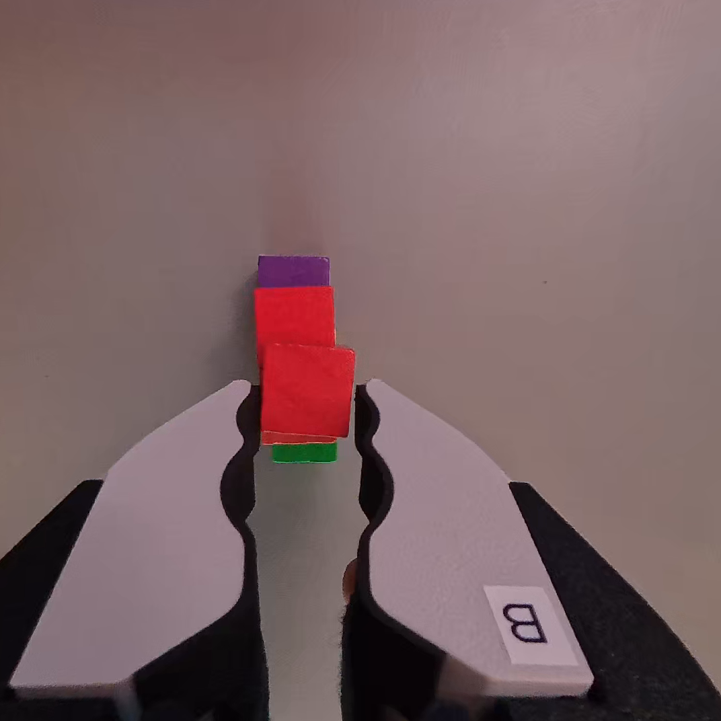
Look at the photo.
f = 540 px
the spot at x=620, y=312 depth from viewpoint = 191 millimeters
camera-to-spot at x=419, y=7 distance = 177 millimeters
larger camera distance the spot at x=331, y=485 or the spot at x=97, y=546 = the spot at x=331, y=485
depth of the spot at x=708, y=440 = 198 millimeters
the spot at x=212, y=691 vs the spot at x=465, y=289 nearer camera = the spot at x=212, y=691
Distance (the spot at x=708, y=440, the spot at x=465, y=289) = 102 millimeters
